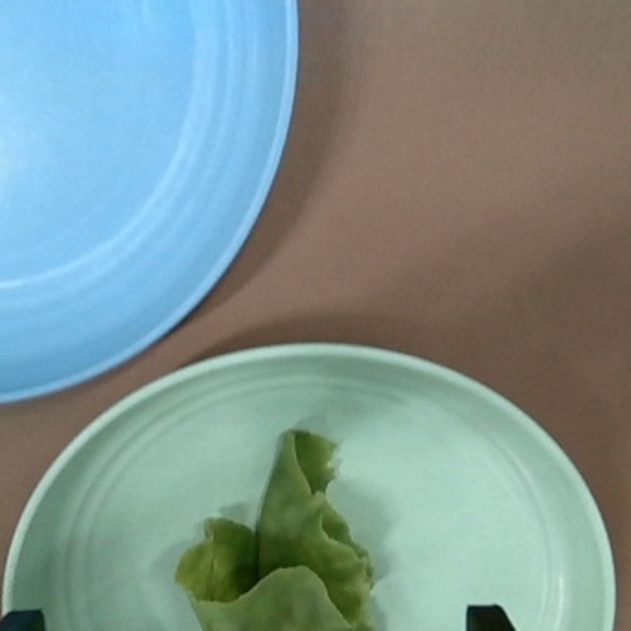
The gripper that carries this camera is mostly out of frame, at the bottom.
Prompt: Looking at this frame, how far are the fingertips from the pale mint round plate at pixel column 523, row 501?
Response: 4in.

